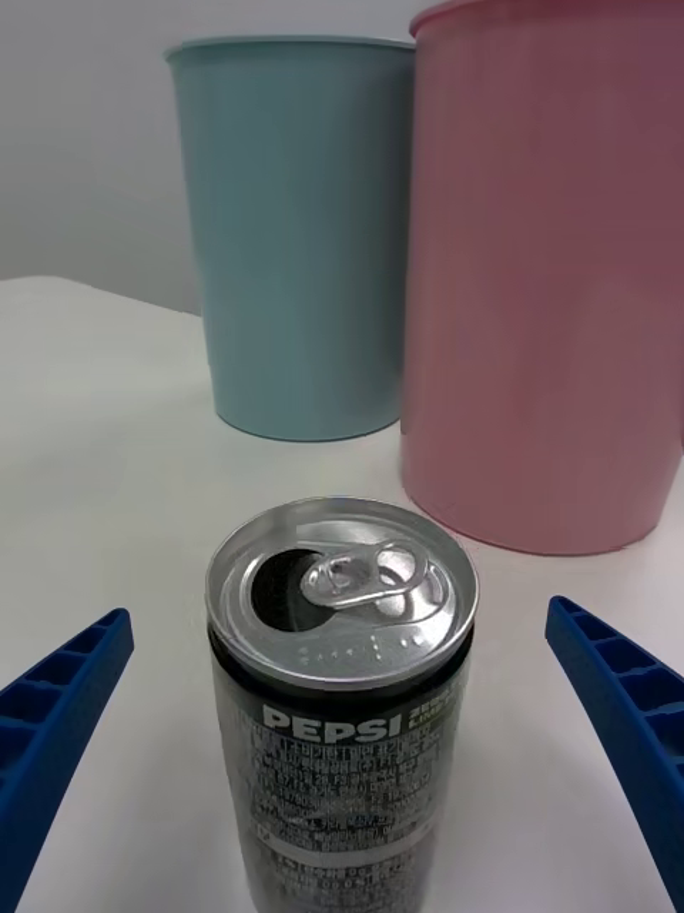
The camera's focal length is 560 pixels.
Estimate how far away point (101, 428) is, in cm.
39.3
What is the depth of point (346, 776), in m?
0.099
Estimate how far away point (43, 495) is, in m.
0.317
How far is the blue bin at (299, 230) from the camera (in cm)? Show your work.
True size ≈ 21.9 cm
Edge pixels: (290, 37), (290, 441)
Apparent size = 441 - 37 = 404 px
Distance = focal length * true size / apparent size = 560 * 21.9 / 404 = 30.4 cm
